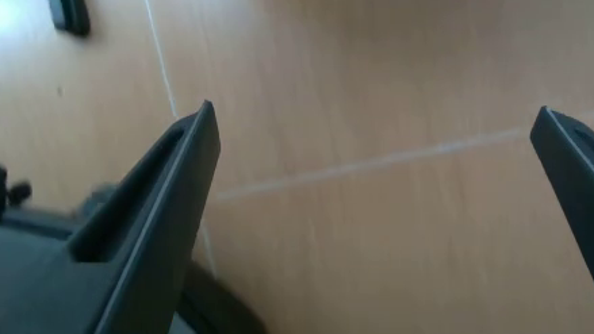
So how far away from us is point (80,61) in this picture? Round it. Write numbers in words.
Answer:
sixty-eight centimetres
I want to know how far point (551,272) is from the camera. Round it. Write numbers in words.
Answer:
sixty-two centimetres
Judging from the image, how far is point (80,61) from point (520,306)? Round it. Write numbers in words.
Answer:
seventy-five centimetres
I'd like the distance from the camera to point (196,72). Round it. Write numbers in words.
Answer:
sixty-six centimetres
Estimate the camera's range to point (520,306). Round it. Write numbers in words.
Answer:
sixty-three centimetres
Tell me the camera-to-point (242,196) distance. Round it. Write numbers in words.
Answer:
sixty-eight centimetres
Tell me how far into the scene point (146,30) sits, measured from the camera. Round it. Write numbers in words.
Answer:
sixty-six centimetres
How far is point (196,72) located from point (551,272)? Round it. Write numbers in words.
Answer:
sixty centimetres
